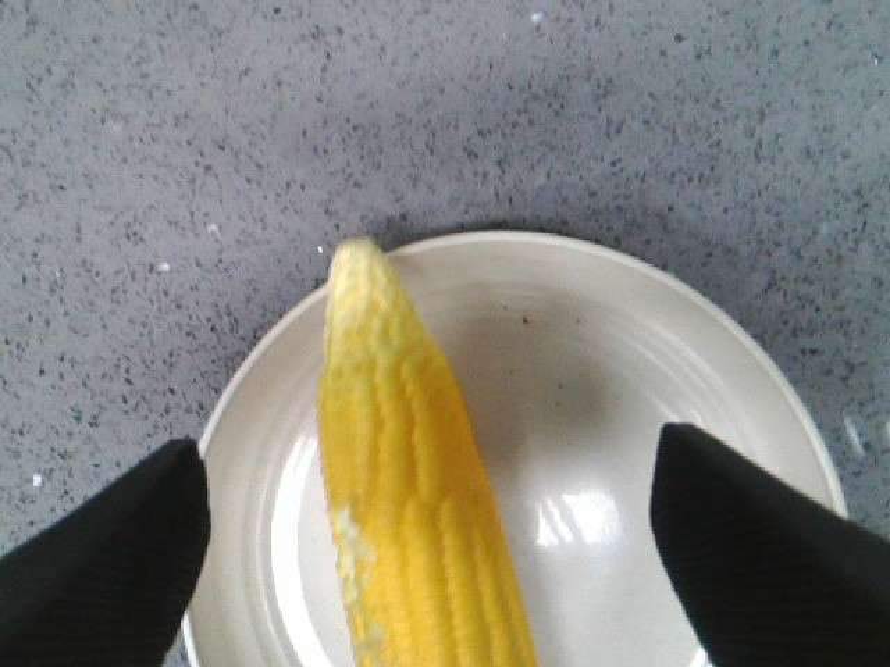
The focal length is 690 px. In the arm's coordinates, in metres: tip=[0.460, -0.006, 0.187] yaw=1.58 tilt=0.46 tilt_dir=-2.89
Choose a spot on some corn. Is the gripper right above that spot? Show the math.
Corn: at (424, 569)
Spot straight below the gripper: (446, 437)
Offset right in the image ≈ -0.004 m
Offset up in the image ≈ -0.030 m
Image right, in the arm's axes = (cos(yaw), sin(yaw)) = (cos(1.58), sin(1.58)) = (-0.009, 1.000)
Image up, in the arm's axes = (-sin(yaw), cos(yaw)) = (-1.000, -0.009)
Move = offset right × image right + offset up × image up = -0.004 × (-0.009, 1.000) + (-0.030) × (-1.000, -0.009) = (0.030, -0.004) m
New position = tip + move = (0.460, -0.006) + (0.030, -0.004) = (0.490, -0.010) m
Distance to move = √(0.030² + (-0.004)²) = 0.030 m
Lined up (within 0.02 m)? 0.030 ≥ 0.02, so no
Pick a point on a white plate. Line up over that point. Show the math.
White plate: at (579, 348)
Spot straight below the gripper: (446, 437)
Offset right in the image ≈ 0.040 m
Offset up in the image ≈ 0.024 m
Image right, in the arm's axes = (cos(yaw), sin(yaw)) = (cos(1.58), sin(1.58)) = (-0.009, 1.000)
Image up, in the arm's axes = (-sin(yaw), cos(yaw)) = (-1.000, -0.009)
Move = offset right × image right + offset up × image up = 0.040 × (-0.009, 1.000) + 0.024 × (-1.000, -0.009) = (-0.024, 0.040) m
New position = tip + move = (0.460, -0.006) + (-0.024, 0.040) = (0.436, 0.034) m
Distance to move = √((-0.024)² + 0.040²) = 0.047 m
Lined up before moving (within 0.02 m)? 0.047 ≥ 0.02, so no
